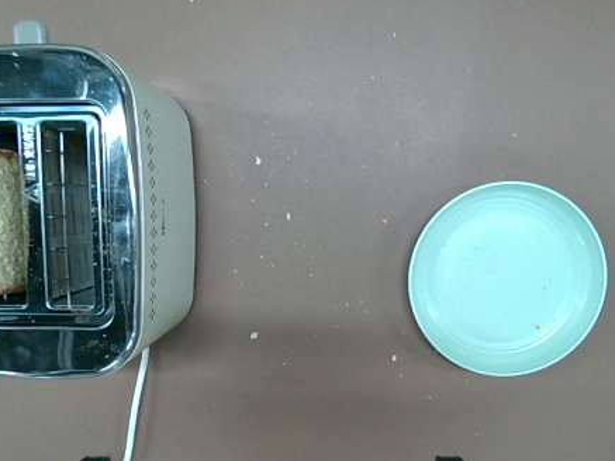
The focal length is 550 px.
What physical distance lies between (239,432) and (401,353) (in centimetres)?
19.7

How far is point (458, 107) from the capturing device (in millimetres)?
558

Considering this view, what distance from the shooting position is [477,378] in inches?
22.45

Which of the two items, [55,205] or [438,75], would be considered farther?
[438,75]

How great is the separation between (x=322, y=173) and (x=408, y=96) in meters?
0.12

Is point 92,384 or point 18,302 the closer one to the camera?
point 18,302

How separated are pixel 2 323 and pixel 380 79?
1.336 ft

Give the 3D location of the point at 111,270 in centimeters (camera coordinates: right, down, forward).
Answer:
(-14.4, 3.0, 39.9)

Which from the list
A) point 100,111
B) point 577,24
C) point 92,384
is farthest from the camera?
point 92,384

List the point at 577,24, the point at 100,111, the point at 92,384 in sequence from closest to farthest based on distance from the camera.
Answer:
the point at 100,111 < the point at 577,24 < the point at 92,384

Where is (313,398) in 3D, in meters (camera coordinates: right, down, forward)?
(0.006, 0.182, 0.580)

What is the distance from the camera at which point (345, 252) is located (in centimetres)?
57.1

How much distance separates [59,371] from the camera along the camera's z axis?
40.4 cm

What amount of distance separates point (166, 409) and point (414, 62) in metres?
0.45

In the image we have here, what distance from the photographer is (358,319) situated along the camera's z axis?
573mm

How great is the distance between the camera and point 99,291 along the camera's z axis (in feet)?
1.31

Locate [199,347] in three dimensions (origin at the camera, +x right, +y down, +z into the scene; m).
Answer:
(-0.117, 0.127, 0.583)

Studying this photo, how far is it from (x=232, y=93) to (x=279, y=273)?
0.629ft

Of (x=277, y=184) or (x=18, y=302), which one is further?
(x=277, y=184)

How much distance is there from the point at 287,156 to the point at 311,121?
0.142ft

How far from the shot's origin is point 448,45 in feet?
1.82

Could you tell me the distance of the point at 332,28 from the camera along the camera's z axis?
0.56 meters

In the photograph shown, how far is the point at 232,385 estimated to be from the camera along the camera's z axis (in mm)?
584
